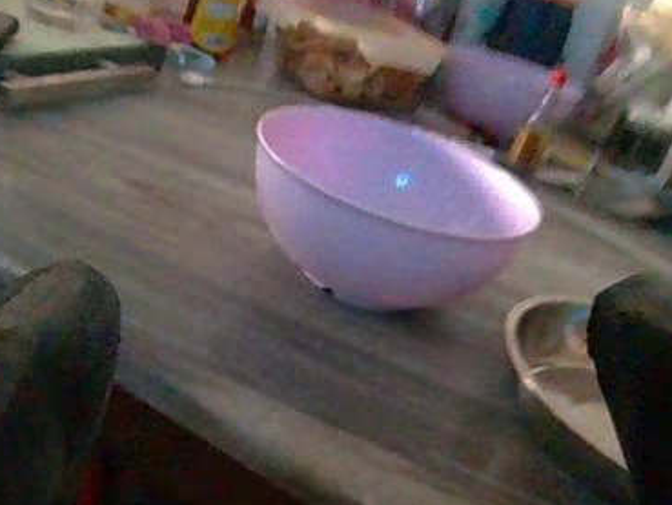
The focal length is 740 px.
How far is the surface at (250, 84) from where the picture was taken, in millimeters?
Its depth is about 606mm.
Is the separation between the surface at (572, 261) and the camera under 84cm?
Yep
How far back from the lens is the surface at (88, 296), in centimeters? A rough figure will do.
Roughly 9cm.
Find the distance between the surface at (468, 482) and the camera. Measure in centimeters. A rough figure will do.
It's roughly 24cm from the lens.
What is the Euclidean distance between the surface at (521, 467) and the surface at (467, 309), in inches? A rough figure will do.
roughly 4in
